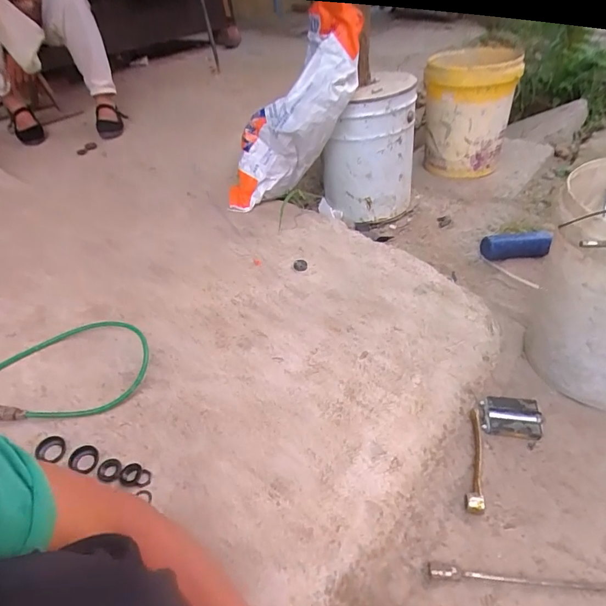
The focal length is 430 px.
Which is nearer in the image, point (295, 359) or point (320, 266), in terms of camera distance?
point (295, 359)

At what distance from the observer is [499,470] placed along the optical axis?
0.715 meters

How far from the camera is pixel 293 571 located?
1.877 ft

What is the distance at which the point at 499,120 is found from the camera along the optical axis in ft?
4.785

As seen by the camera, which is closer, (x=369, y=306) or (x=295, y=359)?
(x=295, y=359)

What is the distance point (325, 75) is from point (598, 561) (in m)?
1.052

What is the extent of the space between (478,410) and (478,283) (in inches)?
15.67

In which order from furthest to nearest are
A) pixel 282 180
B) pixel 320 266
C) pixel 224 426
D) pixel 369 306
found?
pixel 282 180 → pixel 320 266 → pixel 369 306 → pixel 224 426

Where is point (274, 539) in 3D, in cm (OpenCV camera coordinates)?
(-3.9, 32.7, 59.5)

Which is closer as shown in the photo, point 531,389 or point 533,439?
point 533,439

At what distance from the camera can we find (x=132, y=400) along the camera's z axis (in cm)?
72.2

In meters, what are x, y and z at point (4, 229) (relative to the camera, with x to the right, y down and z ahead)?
(-0.810, -0.200, 1.168)

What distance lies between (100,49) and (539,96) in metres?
2.144

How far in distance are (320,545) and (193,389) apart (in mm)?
324

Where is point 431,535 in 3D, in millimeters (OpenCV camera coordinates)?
(192, 349, 646)

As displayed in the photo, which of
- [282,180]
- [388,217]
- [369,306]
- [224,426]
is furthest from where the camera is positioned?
[388,217]

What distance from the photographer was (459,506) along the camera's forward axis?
2.188 feet

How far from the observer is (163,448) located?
2.176 ft

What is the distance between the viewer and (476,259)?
45.85 inches

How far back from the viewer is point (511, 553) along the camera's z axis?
0.614 m

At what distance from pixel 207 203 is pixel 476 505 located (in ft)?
3.326

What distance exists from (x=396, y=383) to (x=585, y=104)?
2.140m

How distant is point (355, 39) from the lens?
0.954 meters
